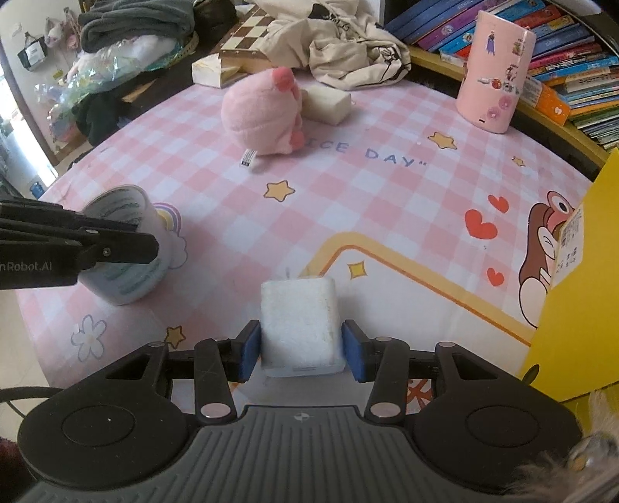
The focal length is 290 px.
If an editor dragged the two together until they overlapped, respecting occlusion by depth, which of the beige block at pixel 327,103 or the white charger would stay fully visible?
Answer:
The white charger.
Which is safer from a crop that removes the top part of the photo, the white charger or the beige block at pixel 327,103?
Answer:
The white charger.
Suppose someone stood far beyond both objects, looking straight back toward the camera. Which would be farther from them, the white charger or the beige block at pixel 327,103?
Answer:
The white charger.
